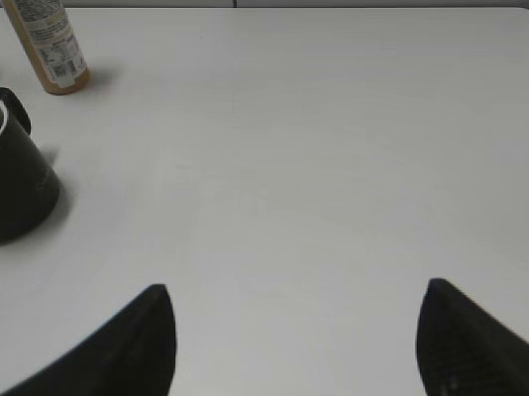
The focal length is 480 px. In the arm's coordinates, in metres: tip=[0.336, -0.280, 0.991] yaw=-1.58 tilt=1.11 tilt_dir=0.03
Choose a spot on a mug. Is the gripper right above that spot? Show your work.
Mug: at (10, 184)
Spot straight below the gripper: below the image
Gap right in the image ≈ -0.221 m
Gap up in the image ≈ 0.198 m
Image right, in the arm's axes = (cos(yaw), sin(yaw)) = (cos(-1.58), sin(-1.58)) = (-0.009, -1.000)
Image up, in the arm's axes = (-sin(yaw), cos(yaw)) = (1.000, -0.009)
Move = gap right * image right + gap up * image up = -0.221 * (-0.009, -1.000) + 0.198 * (1.000, -0.009) = (0.200, 0.219) m
Goal = tip + move = (0.336, -0.280) + (0.200, 0.219) = (0.536, -0.061) m
Distance to move = sqrt(0.200^2 + 0.219^2) = 0.297 m
Lined up (within 0.02 m)? 0.297 >= 0.02, so no
